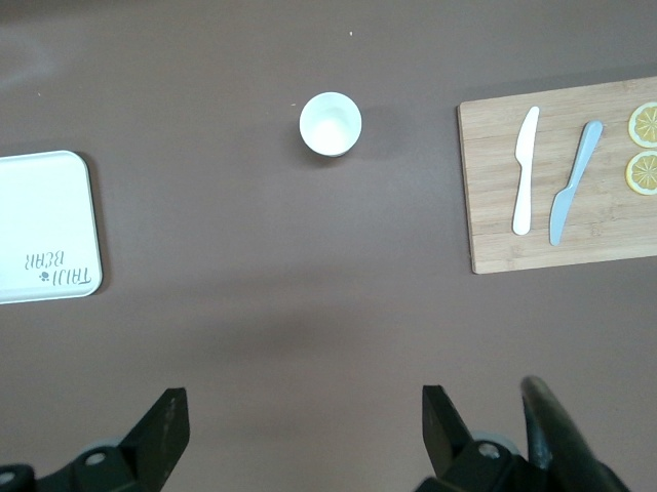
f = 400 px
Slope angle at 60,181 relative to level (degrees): 1°
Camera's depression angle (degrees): 84°
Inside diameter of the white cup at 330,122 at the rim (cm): 6.7 centimeters
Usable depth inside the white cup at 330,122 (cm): 7.3 centimeters
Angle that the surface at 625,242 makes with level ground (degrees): 2°
